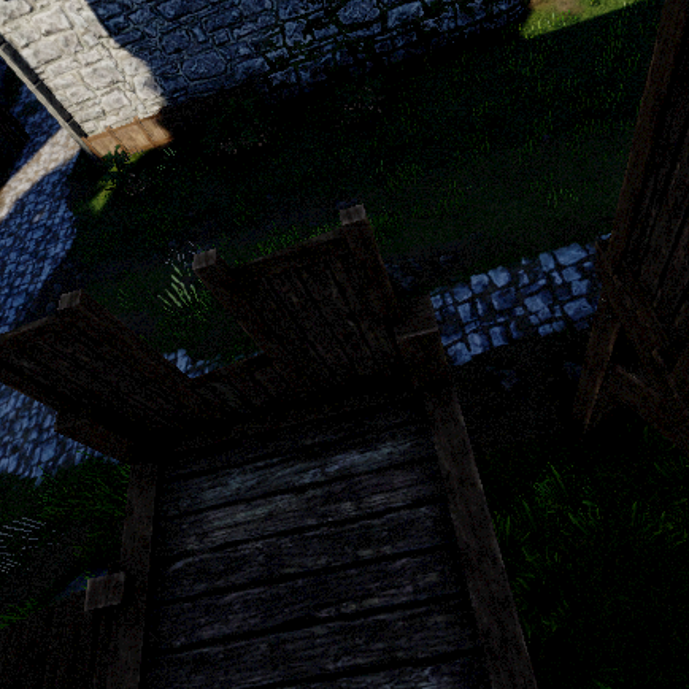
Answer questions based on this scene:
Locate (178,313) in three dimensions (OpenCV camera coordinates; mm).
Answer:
(-3654, -712, 11315)

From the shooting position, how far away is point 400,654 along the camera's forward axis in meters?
3.85

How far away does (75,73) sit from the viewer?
49.9 ft

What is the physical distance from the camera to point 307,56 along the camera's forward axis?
15594 mm

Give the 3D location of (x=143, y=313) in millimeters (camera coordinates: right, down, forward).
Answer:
(-4894, -788, 12533)

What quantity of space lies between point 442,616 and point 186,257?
11657 mm

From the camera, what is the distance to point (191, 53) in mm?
15123

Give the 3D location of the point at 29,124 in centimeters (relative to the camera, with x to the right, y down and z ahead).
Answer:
(-1285, -903, 2075)

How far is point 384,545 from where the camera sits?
14.0ft

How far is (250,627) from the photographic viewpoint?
4245mm

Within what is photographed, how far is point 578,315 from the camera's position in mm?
7296

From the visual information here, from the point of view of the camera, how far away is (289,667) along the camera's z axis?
4024mm

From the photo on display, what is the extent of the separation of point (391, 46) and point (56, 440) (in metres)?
14.5

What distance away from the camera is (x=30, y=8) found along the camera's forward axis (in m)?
13.6

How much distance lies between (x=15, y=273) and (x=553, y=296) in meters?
15.9

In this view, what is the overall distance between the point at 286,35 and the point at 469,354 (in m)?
12.5

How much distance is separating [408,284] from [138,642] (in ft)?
20.9
